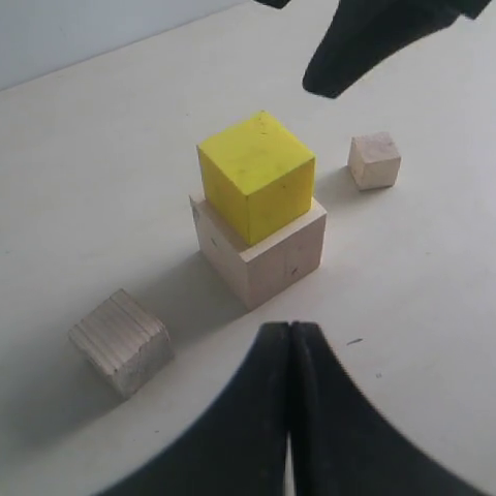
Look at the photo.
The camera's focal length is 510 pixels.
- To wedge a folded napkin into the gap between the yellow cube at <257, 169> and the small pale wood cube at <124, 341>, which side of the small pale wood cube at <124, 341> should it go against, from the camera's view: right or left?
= right
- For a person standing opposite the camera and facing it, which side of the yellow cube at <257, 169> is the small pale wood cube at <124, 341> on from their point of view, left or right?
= right
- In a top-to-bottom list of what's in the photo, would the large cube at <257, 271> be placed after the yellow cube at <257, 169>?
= yes
